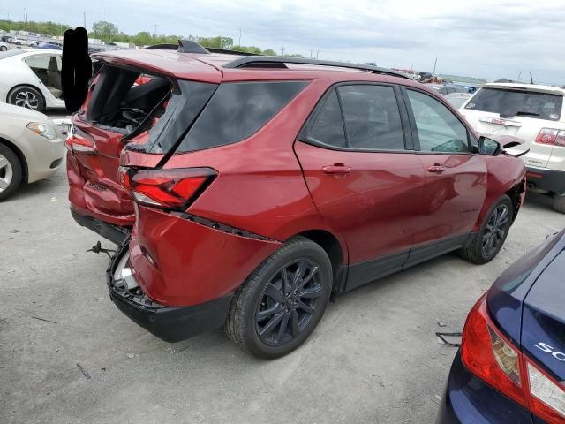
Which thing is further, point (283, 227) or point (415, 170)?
point (415, 170)

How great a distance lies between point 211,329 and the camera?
100 inches

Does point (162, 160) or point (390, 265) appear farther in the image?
point (390, 265)

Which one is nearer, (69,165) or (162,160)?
(162,160)

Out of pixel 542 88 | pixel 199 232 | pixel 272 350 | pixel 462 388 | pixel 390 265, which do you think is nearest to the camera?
pixel 462 388

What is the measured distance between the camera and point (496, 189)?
429cm

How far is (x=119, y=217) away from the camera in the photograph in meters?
3.23

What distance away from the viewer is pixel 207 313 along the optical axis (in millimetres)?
2461

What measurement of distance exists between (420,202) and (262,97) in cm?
152

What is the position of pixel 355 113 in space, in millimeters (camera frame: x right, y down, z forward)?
(474, -640, 3016)

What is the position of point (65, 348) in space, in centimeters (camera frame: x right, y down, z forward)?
(-134, 84, 286)

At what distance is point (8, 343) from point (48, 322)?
0.91 feet

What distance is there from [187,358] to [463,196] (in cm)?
253

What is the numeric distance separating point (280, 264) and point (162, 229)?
704mm

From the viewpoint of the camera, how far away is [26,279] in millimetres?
3600

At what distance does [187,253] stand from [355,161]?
1214 mm

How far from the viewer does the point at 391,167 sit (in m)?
3.12

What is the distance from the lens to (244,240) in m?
2.40

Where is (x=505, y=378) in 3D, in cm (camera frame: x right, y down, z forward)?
(74, 55, 155)

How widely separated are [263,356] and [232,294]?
54 centimetres

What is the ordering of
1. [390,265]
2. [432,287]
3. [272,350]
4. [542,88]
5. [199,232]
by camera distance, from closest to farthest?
[199,232] < [272,350] < [390,265] < [432,287] < [542,88]

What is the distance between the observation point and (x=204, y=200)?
7.40 feet

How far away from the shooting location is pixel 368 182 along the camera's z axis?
2949 mm
